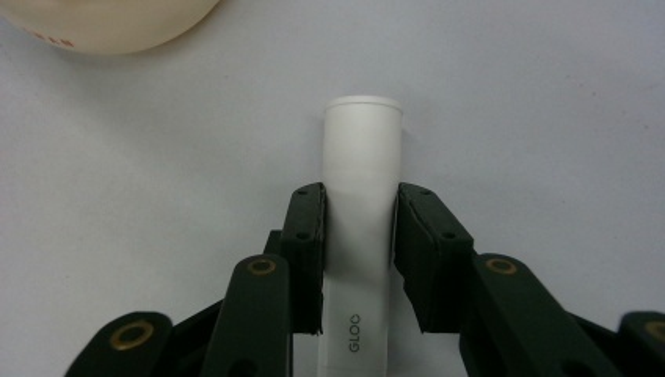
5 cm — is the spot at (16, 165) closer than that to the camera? No.
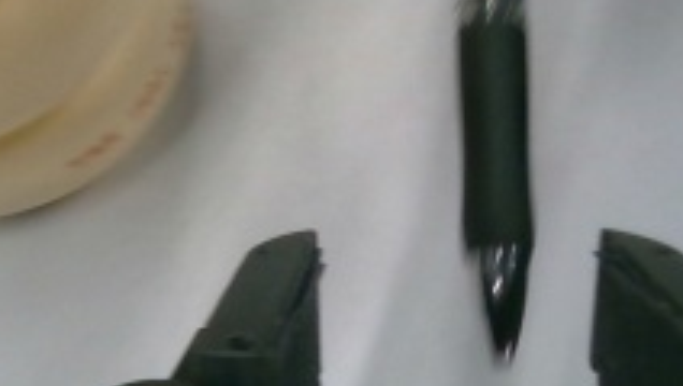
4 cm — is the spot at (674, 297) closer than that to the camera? No.
